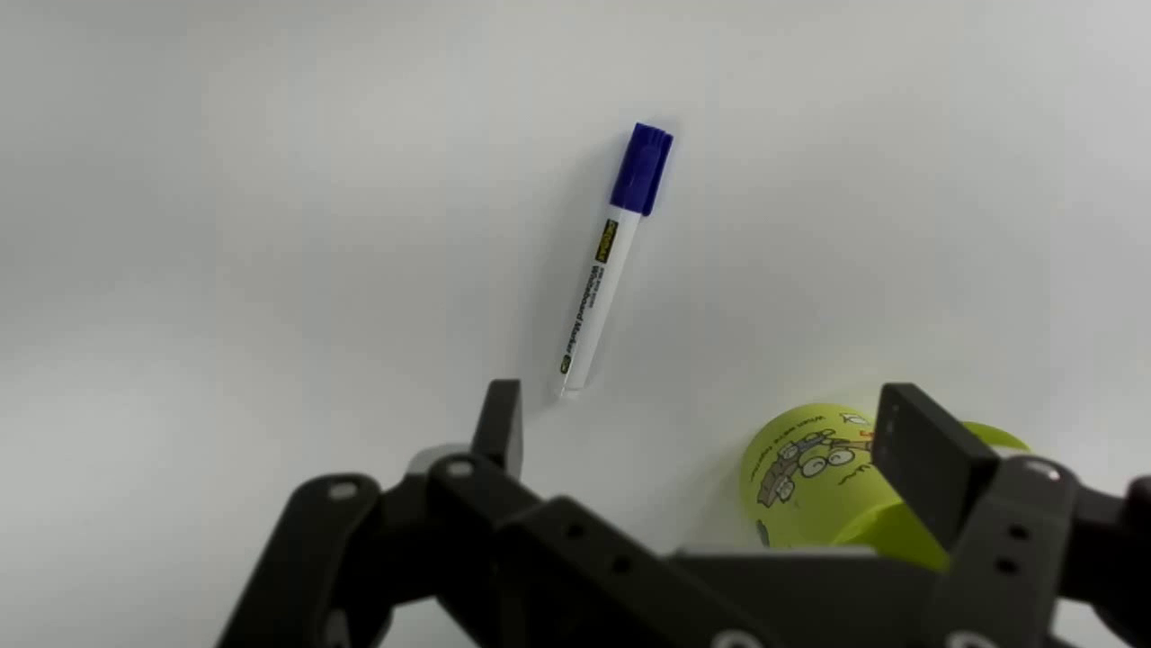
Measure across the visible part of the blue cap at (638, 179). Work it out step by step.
Real span ≈ 3.7 cm
Endpoints: (629, 209), (655, 128)
Apparent span = √((655 − 629)² + (209 − 128)²) = 85 px
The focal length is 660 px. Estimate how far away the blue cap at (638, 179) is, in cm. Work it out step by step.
Depth = focal length × real span ÷ apparent span = 660 × 3.7 ÷ 85 = 28.7 cm
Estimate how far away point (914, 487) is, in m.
0.142
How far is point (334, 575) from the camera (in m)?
0.089
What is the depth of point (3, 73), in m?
0.282
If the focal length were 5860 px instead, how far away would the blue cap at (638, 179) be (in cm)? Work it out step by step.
Depth = focal length × real span ÷ apparent span = 5860 × 3.7 ÷ 85 = 255.1 cm
